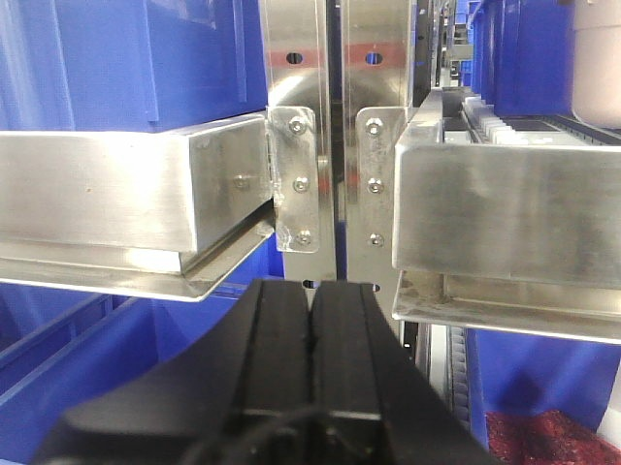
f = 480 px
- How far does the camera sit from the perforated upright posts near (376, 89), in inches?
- 13.3 inches
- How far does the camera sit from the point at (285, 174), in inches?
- 15.0 inches
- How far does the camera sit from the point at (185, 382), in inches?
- 2.7 inches
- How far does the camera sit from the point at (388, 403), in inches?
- 2.7 inches
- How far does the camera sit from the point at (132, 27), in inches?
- 13.8 inches
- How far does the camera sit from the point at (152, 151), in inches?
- 10.1 inches
